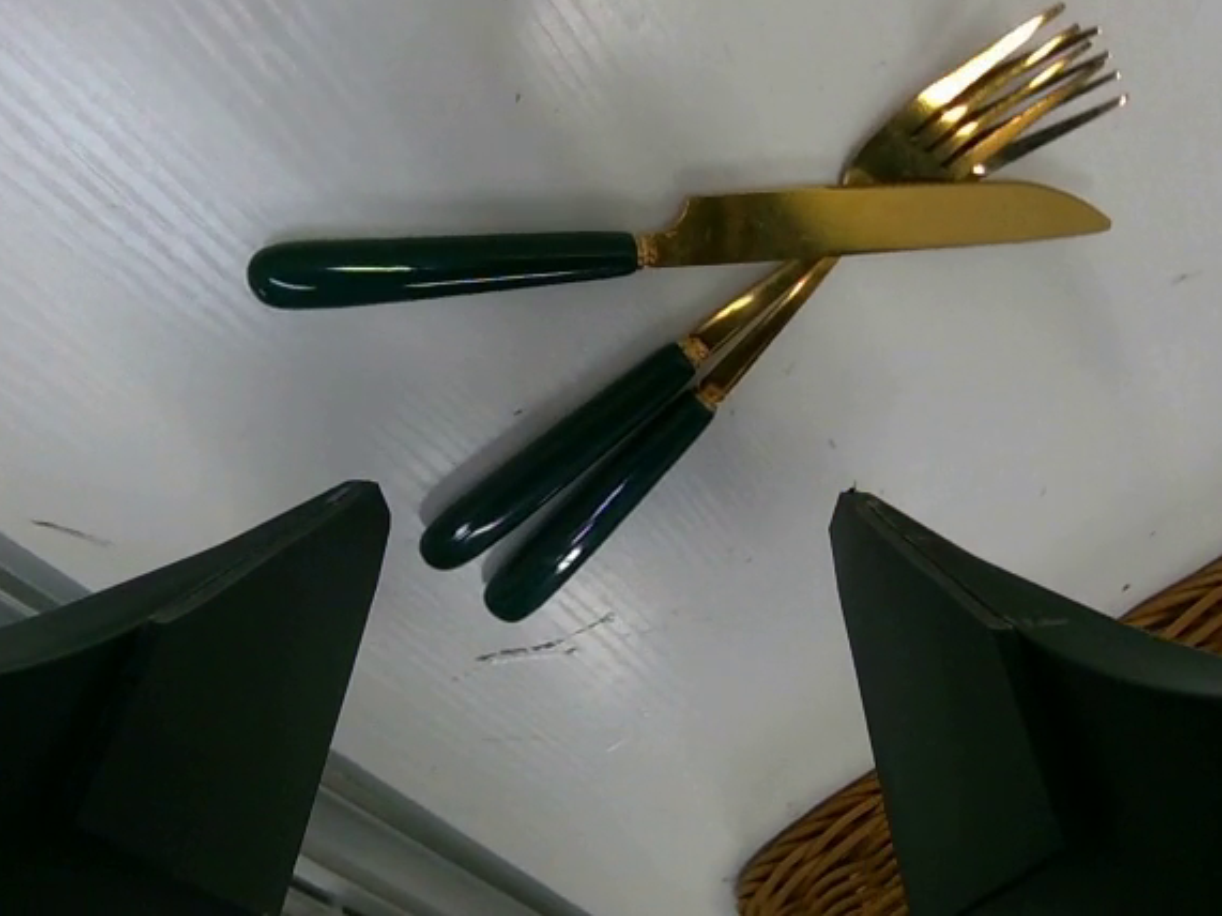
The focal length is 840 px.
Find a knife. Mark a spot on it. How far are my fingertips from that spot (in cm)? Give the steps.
Where the fingertips would meet: at (601, 504), depth ≈ 14.9 cm
Knife: at (880, 219), depth ≈ 19.2 cm
Forward = object depth - fingertip depth = 19.2 - 14.9 = 4.3 cm
Right of the fingertips ≈ 6.2 cm
Down from the fingertips ≈ -6.0 cm
Distance = √(forward² + right² + down²) = √(4.3² + 6.2² + (-6.0)²) = 9.6 cm
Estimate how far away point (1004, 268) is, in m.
0.212
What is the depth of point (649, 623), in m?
0.244
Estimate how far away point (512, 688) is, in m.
0.246
